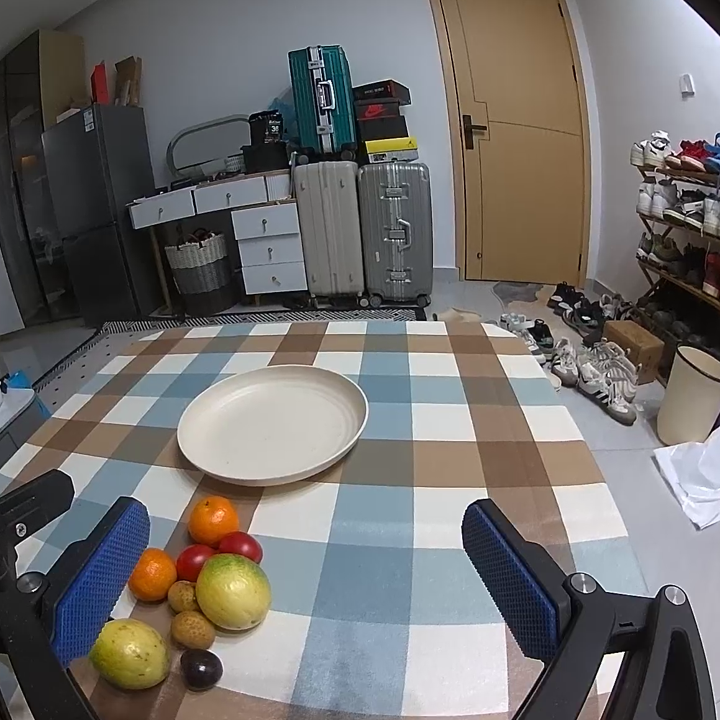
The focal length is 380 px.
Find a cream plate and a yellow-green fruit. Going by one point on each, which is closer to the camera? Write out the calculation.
Cream plate: pixel (273, 422), depth ~ 42.7 cm
Yellow-green fruit: pixel (131, 654), depth ~ 16.9 cm
Depths: 16.9 < 42.7
Closer to the camera: yellow-green fruit
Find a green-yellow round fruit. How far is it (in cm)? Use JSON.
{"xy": [233, 591], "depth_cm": 21.1}
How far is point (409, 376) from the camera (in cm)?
48.9
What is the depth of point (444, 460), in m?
0.35
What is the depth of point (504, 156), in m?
2.21
